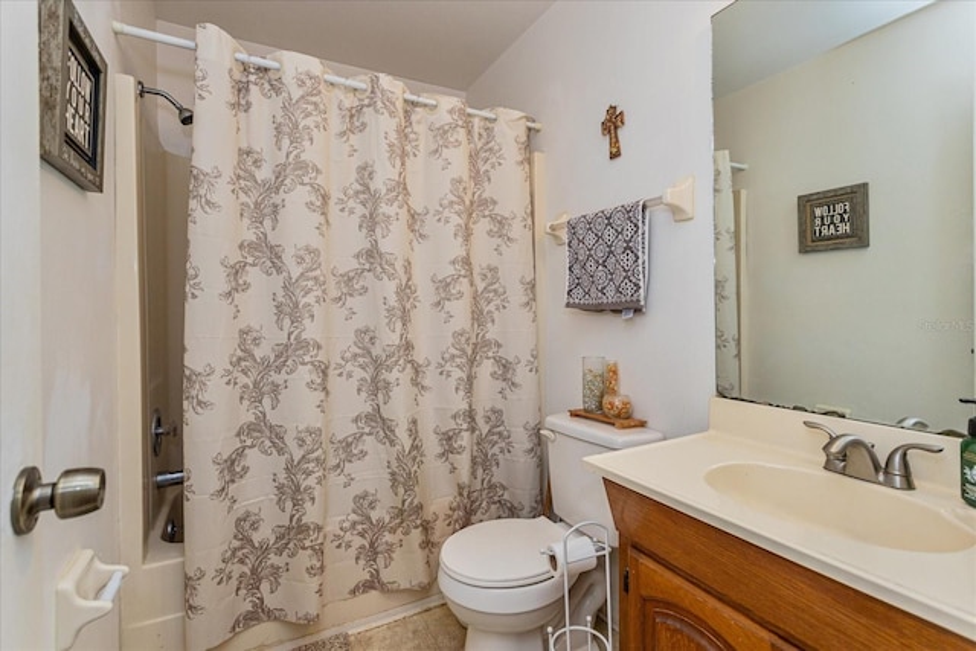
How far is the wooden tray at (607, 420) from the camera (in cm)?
147.5
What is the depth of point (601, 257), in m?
1.521
